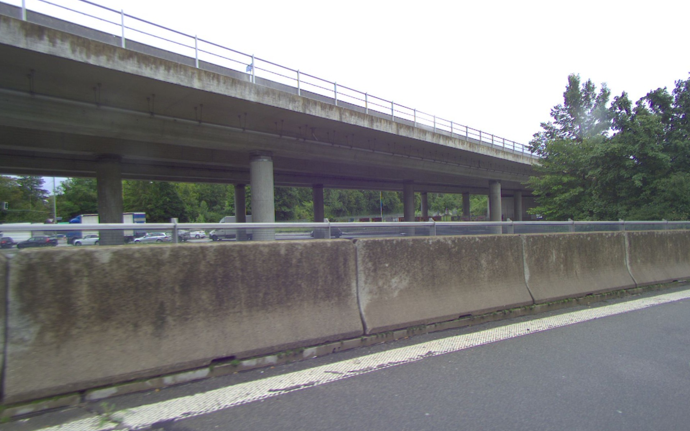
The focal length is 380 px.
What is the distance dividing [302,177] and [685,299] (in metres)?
36.3

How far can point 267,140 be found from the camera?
63.1 feet

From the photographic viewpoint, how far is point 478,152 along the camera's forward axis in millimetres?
29799

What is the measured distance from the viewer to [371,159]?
84.0 ft

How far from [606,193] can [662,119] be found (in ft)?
11.6

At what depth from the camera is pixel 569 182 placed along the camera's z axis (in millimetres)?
19528

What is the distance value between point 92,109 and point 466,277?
1306 centimetres

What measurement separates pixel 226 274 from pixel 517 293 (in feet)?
13.8

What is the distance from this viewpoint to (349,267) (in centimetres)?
422

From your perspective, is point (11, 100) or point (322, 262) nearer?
point (322, 262)

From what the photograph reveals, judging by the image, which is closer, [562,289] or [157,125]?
[562,289]

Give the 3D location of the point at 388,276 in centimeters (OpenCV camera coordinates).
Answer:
(51, 69, 446)

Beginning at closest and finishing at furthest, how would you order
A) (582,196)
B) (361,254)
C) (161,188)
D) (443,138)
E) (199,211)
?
(361,254)
(582,196)
(443,138)
(161,188)
(199,211)

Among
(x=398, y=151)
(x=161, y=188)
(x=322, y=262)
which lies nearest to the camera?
(x=322, y=262)

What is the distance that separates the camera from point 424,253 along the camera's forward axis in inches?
188

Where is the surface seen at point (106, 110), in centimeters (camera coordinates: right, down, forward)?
(-804, -340, 1262)

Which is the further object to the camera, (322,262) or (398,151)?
(398,151)

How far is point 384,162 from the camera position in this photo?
2670 centimetres

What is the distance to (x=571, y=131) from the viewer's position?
2049cm

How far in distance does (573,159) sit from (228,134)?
17.0 meters

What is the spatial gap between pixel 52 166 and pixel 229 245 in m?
28.5

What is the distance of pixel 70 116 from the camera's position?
13156mm

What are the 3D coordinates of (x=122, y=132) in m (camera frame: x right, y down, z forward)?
(-8.56, -3.05, 14.44)
